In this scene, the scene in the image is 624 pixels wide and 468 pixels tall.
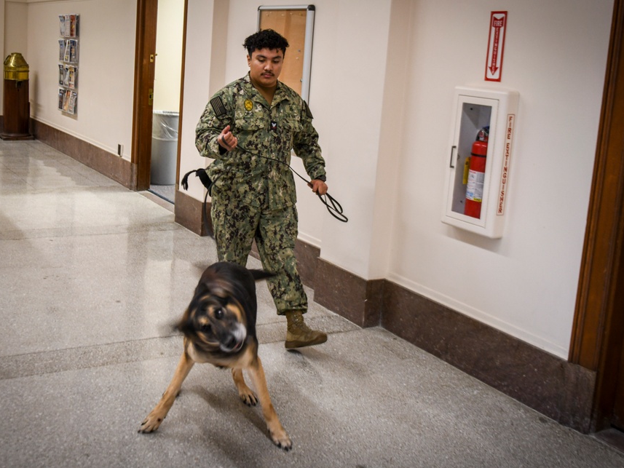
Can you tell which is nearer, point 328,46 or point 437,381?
point 437,381

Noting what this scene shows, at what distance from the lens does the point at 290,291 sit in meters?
4.14

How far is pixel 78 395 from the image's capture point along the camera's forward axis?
3531 millimetres

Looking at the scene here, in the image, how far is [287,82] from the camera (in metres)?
5.81

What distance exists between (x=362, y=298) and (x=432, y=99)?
1271 millimetres

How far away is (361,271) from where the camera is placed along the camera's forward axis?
4660 millimetres

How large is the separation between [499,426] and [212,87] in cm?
406

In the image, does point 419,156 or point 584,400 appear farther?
point 419,156

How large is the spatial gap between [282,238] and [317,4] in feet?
7.03

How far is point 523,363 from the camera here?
3734 millimetres

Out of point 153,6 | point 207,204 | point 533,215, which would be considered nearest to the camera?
point 533,215

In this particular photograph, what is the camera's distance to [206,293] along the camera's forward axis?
2.79 meters

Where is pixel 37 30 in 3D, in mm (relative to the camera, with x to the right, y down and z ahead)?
(-4419, -3283, 12322)

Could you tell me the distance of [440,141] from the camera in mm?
4228

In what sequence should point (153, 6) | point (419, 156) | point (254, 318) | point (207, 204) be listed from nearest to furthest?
point (254, 318) → point (419, 156) → point (207, 204) → point (153, 6)

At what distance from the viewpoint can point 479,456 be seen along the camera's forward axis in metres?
3.24

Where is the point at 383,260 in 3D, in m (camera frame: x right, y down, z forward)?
(0.44, 0.17, 4.66)

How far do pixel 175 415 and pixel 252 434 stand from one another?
14.8 inches

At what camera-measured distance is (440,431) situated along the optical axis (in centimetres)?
343

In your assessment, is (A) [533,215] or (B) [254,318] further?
(A) [533,215]

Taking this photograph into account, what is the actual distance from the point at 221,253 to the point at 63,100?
7942 mm

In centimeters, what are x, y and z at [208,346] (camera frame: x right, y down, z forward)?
(-37, 40, 276)

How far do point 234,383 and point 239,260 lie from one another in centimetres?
72
